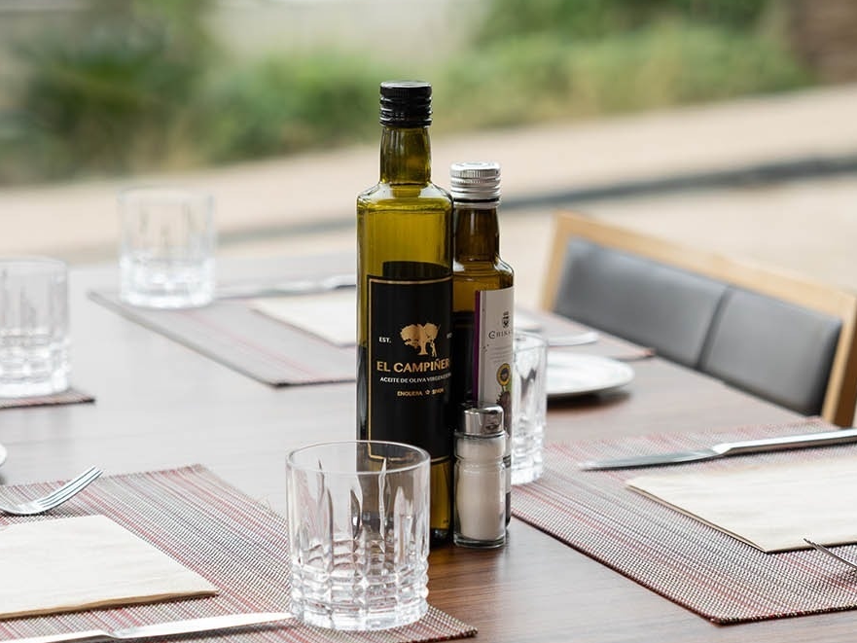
Determine the physical width of the dark green olive oil bottle @ <408, 298>. I need it in m. Leave out the unit.
0.05

how long the dark green olive oil bottle @ <408, 298> in real life
I need it in m. Leave out the unit.
0.26

From the camera, how far is the dark green olive oil bottle @ <408, 298>? I need it in m. Leave out the unit.
1.88

Which is farther from the spot the photo was taken from, the stainless steel knife @ <92, 640> or the red striped placemat @ <243, 341>?
red striped placemat

